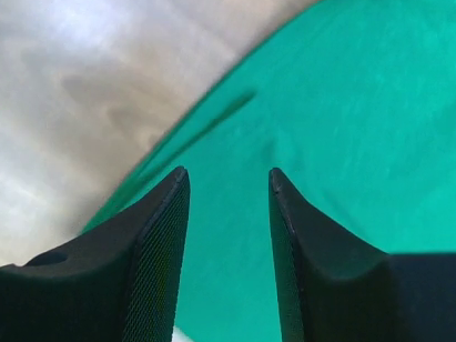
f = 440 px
fingers to the green cloth at pixel <427, 112> how far
(in centimeters) Answer in JSON.
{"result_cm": 16.3}
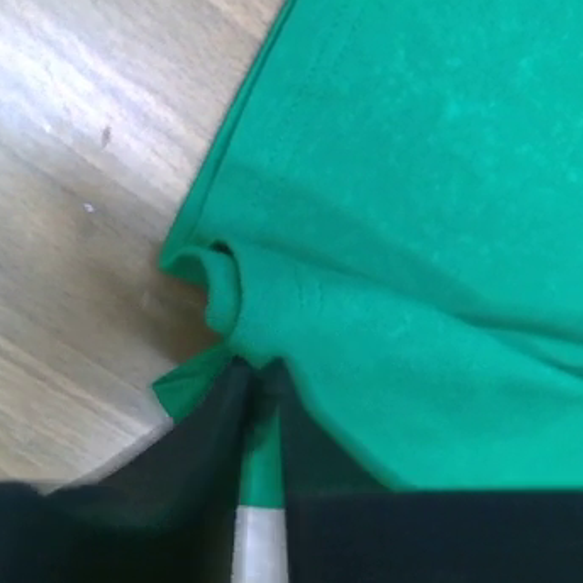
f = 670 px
fingers to the green cloth at pixel <509, 188> how far
(in centimeters) Answer in JSON.
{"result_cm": 12.5}
